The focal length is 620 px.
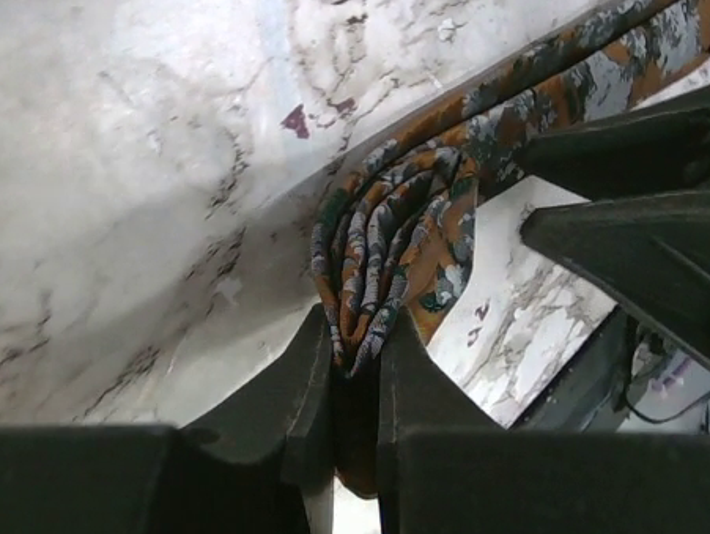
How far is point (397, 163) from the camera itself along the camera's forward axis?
0.170m

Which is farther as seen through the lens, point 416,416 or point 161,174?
point 161,174

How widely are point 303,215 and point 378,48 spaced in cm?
5.1

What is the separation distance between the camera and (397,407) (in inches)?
3.39

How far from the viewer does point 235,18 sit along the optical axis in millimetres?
136

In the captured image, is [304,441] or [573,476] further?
[304,441]

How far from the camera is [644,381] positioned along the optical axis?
47.7 cm

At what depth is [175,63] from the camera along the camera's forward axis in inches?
5.13

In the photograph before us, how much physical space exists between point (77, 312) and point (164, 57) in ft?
0.187

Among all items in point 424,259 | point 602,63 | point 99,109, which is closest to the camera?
point 99,109

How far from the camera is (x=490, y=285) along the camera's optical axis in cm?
26.0

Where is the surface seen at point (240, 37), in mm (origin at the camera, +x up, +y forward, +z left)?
(52, 138, 26)

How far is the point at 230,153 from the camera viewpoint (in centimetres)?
14.7

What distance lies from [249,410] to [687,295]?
15.0cm

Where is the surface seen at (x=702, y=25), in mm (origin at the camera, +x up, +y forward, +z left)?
(114, 276, -165)

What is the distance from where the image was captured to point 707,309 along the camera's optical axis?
18.3 centimetres

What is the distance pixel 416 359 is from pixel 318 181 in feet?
0.255

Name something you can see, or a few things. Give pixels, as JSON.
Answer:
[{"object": "tie", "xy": [403, 226]}]
